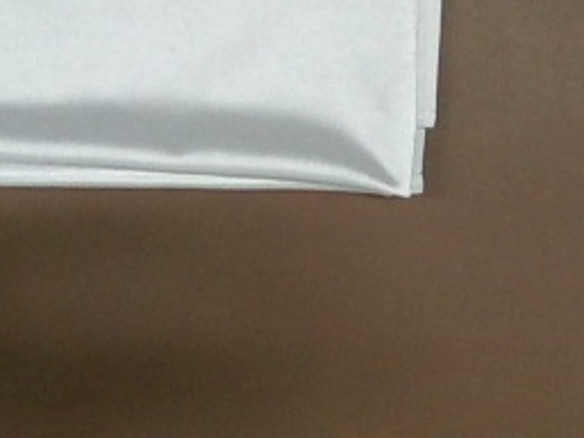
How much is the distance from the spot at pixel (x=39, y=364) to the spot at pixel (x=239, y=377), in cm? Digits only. 11.6
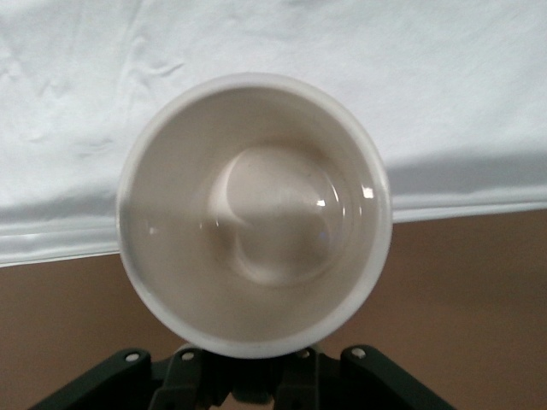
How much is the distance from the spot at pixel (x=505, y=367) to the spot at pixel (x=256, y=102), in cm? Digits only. 30.9
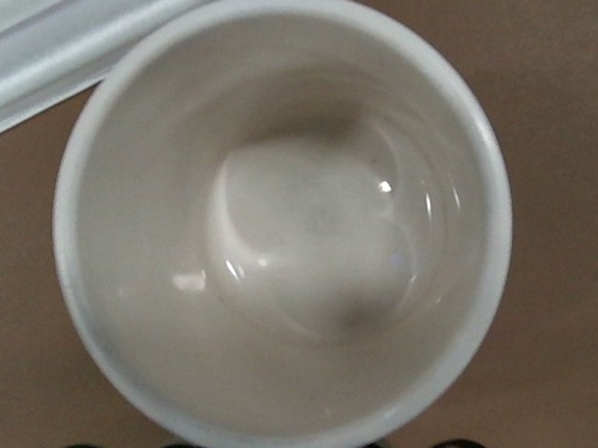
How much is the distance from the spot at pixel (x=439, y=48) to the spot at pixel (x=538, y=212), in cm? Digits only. 7.4
